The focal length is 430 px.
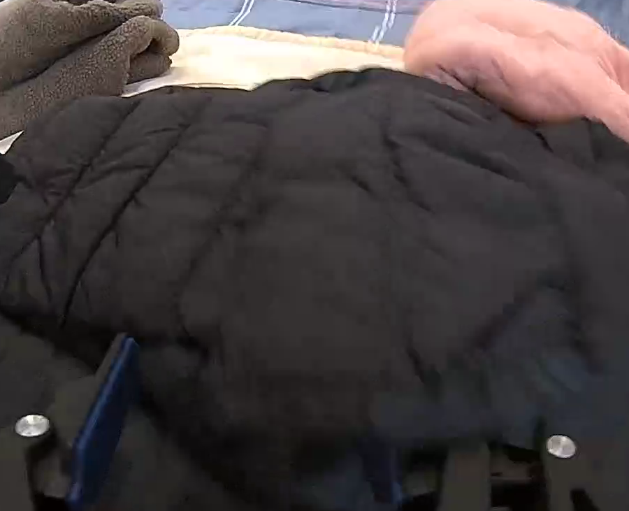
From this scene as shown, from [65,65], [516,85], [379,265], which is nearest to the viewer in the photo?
[379,265]

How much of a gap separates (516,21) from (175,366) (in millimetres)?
322

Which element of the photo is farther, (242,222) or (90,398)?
(242,222)

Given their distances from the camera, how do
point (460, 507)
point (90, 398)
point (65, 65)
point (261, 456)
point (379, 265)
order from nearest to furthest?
1. point (460, 507)
2. point (90, 398)
3. point (261, 456)
4. point (379, 265)
5. point (65, 65)

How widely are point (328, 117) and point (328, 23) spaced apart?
716 millimetres

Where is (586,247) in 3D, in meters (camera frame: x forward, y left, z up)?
(0.151, -0.113, 0.001)

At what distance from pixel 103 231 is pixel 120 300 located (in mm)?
40

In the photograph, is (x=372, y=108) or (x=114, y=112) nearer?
(x=372, y=108)

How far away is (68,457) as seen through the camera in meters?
0.064

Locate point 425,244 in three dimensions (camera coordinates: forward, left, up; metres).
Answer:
(0.151, -0.040, 0.004)

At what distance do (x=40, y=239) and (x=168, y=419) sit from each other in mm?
118

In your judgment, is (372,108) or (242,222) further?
(372,108)

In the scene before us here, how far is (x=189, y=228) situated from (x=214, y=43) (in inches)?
23.57

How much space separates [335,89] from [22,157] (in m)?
0.202

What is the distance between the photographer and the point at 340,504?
0.389 ft

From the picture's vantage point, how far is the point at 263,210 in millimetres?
169

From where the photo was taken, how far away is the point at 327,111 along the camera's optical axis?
0.676 feet

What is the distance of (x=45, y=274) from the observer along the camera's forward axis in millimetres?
169

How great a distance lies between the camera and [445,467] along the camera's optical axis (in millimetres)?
70

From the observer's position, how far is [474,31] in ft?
0.841

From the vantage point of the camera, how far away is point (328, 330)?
133 millimetres

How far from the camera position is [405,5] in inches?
30.72

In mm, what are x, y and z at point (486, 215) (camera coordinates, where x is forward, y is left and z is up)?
(160, -68, 15)
